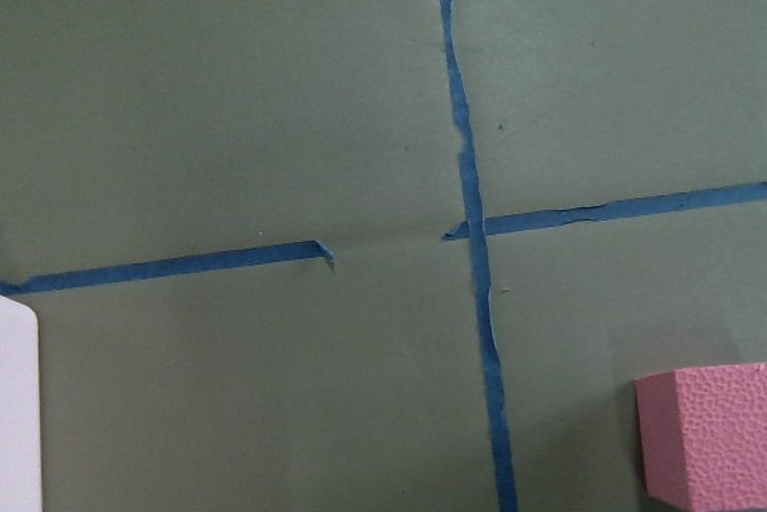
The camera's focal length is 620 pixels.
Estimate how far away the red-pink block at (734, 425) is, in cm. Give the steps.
Physical span ≈ 6.0 cm
Edge pixels: (730, 366), (741, 508)
Span in the image = √((741 - 730)² + (508 - 366)²) = 142 px
Depth = focal length · physical span / span in the image = 620 · 6.0 / 142 = 26.2 cm
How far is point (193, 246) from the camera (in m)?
0.354
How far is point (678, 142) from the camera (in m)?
0.348
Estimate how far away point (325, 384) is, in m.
0.338
